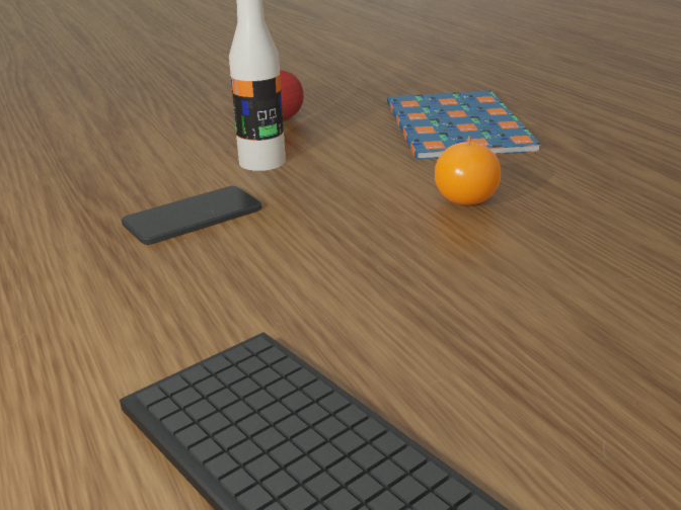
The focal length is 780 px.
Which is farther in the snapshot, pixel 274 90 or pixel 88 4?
pixel 88 4

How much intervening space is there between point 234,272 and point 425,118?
46.7 cm

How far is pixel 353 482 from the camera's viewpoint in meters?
0.490

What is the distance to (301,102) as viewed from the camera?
3.728 ft

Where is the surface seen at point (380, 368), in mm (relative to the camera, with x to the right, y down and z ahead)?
(32, 90, 620)

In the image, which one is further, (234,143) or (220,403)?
(234,143)

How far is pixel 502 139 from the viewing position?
103.3 centimetres

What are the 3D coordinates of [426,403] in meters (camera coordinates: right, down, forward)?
(0.064, 0.110, 0.581)

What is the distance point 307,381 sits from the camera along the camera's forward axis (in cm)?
58.0

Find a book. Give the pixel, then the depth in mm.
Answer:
(458, 120), 1101 mm

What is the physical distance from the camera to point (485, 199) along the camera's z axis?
891mm

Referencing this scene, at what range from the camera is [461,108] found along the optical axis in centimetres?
114.8

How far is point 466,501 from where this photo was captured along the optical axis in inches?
18.66

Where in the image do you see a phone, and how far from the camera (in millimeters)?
[190,215], 858 millimeters

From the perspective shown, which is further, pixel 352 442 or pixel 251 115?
pixel 251 115

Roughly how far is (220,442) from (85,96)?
3.004 ft

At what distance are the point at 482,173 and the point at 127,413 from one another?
1.497 feet

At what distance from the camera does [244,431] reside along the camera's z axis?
0.536 meters

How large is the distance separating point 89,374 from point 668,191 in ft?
2.162
